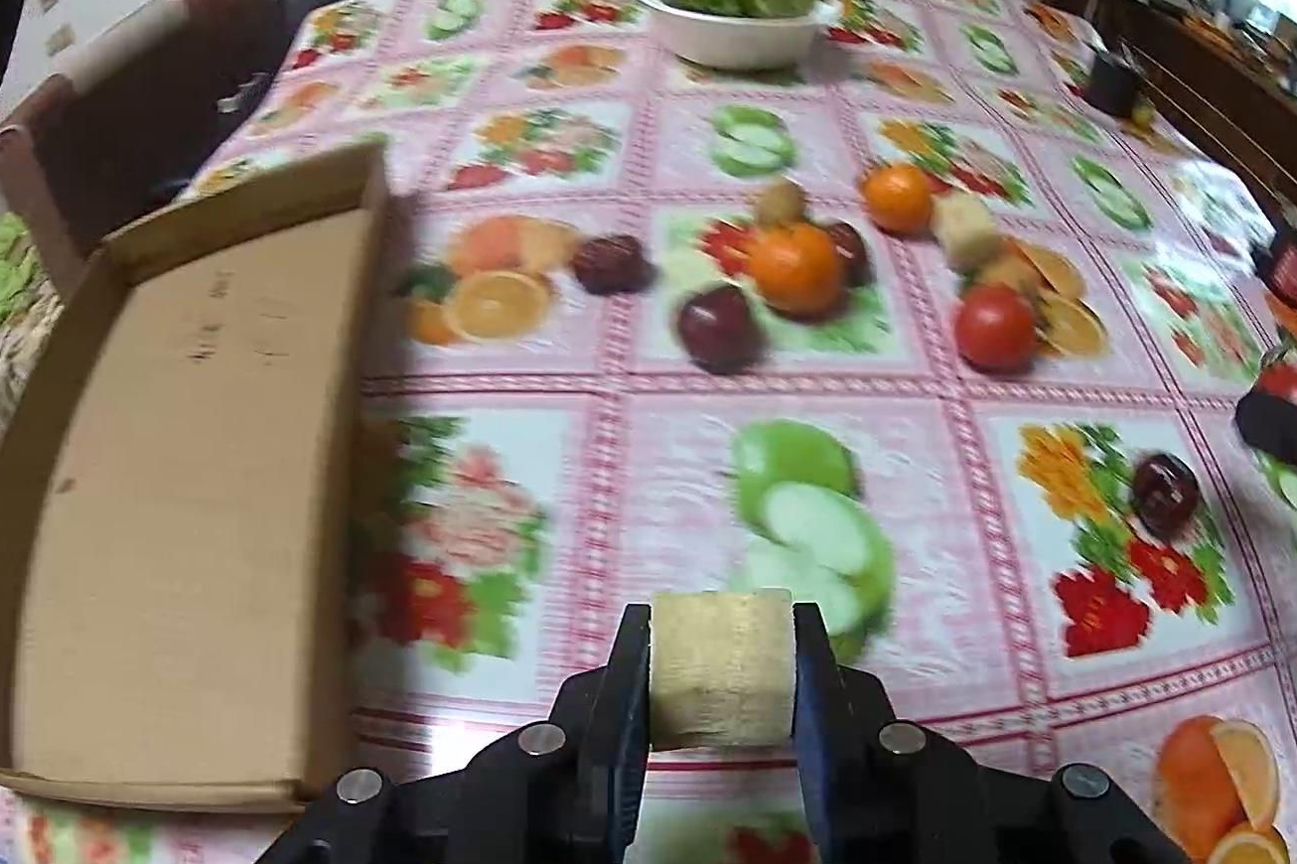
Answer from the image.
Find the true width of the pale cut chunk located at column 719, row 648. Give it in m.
0.025
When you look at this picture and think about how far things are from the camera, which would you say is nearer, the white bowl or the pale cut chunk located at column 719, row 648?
pale cut chunk
